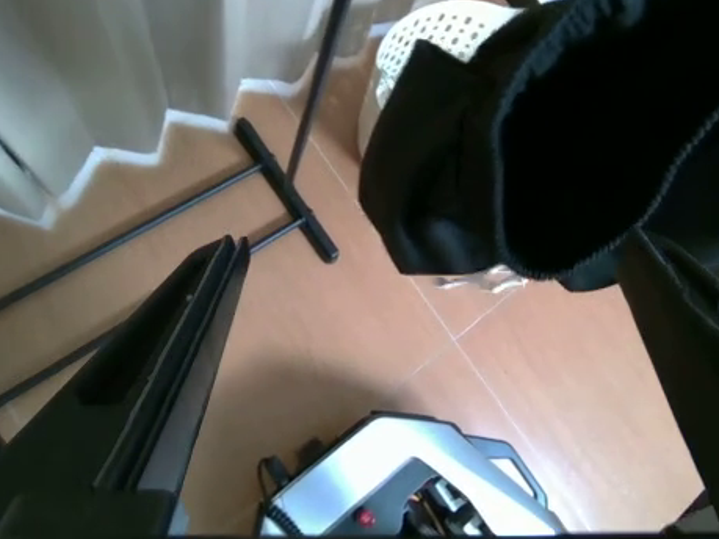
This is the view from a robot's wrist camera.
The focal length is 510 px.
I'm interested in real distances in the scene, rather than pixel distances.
Question: How distant is the spot at (x=655, y=500) from the spot at (x=660, y=463)?
Answer: 0.10 meters

Question: Estimate, in the real 3D scene, the distance from the spot at (x=304, y=447) to the spot at (x=273, y=387).
Answer: 0.15 meters

Question: What's the as-the-crow-flies distance from the spot at (x=556, y=450) to the spot at (x=68, y=155)?
Answer: 1.28 meters

Question: Tell me which of the spot at (x=68, y=155) and the spot at (x=655, y=500) sits nearer to the lens.
Answer: the spot at (x=68, y=155)

Question: 2.6 meters — is the spot at (x=556, y=450) closer than that to the camera?
Answer: yep

